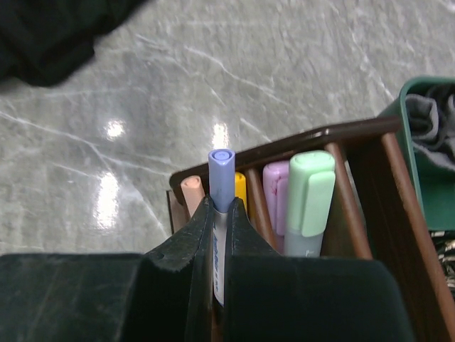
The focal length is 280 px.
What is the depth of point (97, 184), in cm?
25.8
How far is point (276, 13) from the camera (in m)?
0.336
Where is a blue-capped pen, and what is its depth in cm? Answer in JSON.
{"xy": [222, 159], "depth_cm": 12.3}
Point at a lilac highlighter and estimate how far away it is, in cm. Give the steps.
Position in the image: (275, 174)
Edge pixels: (276, 162), (276, 239)
Apparent size = 239 - 162 = 77 px
Actual size ~ 4.7 cm
Depth = focal length * actual size / apparent size = 280 * 4.7 / 77 = 17.1 cm
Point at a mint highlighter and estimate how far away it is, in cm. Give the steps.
Position in the image: (311, 169)
Edge pixels: (288, 202), (330, 205)
Apparent size = sqrt((330 - 288)**2 + (205 - 202)**2) = 42 px
Actual size ~ 2.1 cm
Depth = focal length * actual size / apparent size = 280 * 2.1 / 42 = 14.0 cm
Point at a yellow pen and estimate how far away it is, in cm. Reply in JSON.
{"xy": [240, 181], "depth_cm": 16.2}
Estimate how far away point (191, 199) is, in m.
0.164
